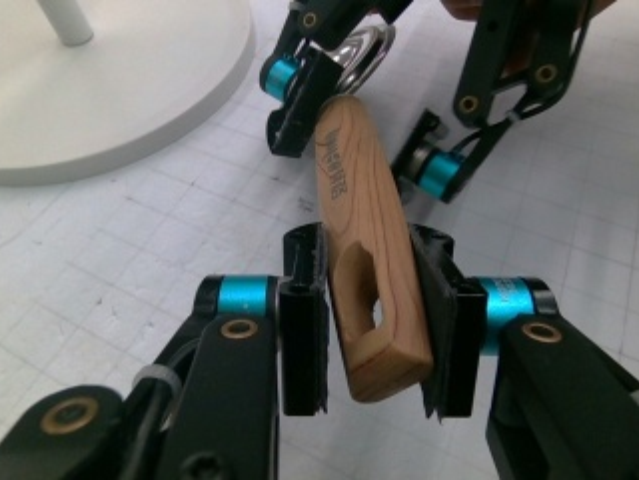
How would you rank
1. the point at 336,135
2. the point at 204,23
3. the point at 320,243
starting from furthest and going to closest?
1. the point at 204,23
2. the point at 336,135
3. the point at 320,243

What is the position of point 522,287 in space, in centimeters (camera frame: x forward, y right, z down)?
(7.8, 3.7, 0.9)

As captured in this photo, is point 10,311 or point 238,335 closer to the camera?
point 238,335

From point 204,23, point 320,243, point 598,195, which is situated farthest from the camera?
point 204,23

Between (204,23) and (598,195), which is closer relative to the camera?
(598,195)

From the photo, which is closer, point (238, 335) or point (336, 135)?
point (238, 335)

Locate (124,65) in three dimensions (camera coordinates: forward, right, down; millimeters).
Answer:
(242, -109, -98)

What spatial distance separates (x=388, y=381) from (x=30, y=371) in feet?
0.488

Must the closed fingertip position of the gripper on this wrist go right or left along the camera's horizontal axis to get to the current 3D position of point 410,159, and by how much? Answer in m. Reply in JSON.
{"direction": "right", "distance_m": 0.023}

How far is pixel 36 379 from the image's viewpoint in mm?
161

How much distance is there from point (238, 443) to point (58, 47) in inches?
11.19

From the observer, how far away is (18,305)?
6.98 inches

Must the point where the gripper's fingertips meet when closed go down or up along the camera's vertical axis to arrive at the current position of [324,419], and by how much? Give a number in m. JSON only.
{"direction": "down", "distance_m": 0.054}

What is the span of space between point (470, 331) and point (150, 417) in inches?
2.02

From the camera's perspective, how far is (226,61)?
0.789 feet

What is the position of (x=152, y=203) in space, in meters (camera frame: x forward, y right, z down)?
(0.203, -0.078, -0.017)

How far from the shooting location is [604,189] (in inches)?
7.70

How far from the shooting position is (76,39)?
0.251 m

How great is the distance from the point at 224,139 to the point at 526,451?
19.5 centimetres

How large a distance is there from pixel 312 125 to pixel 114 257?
4.04 inches

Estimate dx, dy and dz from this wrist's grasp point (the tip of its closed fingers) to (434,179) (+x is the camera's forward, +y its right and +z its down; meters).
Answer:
(0.044, 0.032, -0.030)

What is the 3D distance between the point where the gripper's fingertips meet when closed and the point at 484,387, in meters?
0.072

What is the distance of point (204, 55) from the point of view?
24.4 cm

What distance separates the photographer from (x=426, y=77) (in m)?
0.242

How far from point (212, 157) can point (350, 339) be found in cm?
15.8

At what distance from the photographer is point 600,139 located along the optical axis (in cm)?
21.2

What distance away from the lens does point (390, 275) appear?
86 millimetres
